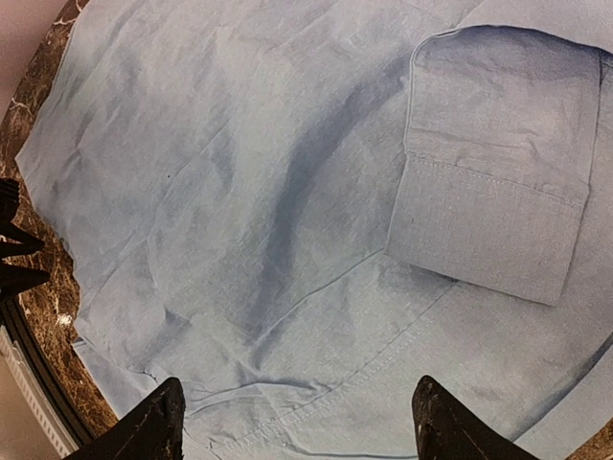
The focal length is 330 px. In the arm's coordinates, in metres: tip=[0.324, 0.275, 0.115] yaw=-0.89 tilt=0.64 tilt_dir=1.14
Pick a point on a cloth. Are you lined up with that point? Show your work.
Cloth: at (239, 192)
Spot straight below the gripper: (352, 336)
Gap right in the picture ≈ -0.069 m
Gap up in the picture ≈ 0.091 m
Picture right, in the arm's axes = (cos(yaw), sin(yaw)) = (cos(-0.89), sin(-0.89)) = (0.629, -0.777)
Picture up, in the arm's axes = (-sin(yaw), cos(yaw)) = (0.777, 0.629)
Move = gap right × picture right + gap up × picture up = -0.069 × (0.629, -0.777) + 0.091 × (0.777, 0.629) = (0.027, 0.111) m
Goal = tip + move = (0.324, 0.275) + (0.027, 0.111) = (0.351, 0.386) m
Length of the move = √(0.027² + 0.111²) = 0.114 m
Lined up (within 0.02 m)? 0.114 ≥ 0.02, so no
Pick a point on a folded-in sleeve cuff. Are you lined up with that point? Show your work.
Folded-in sleeve cuff: at (488, 220)
Spot straight below the gripper: (352, 336)
Gap right in the picture ≈ 0.081 m
Gap up in the picture ≈ 0.065 m
Picture right, in the arm's axes = (cos(yaw), sin(yaw)) = (cos(-0.89), sin(-0.89)) = (0.629, -0.777)
Picture up, in the arm's axes = (-sin(yaw), cos(yaw)) = (0.777, 0.629)
Move = gap right × picture right + gap up × picture up = 0.081 × (0.629, -0.777) + 0.065 × (0.777, 0.629) = (0.101, -0.022) m
Goal = tip + move = (0.324, 0.275) + (0.101, -0.022) = (0.425, 0.253) m
Length of the move = √(0.101² + (-0.022)²) = 0.103 m
Lined up (within 0.02 m)? 0.103 ≥ 0.02, so no
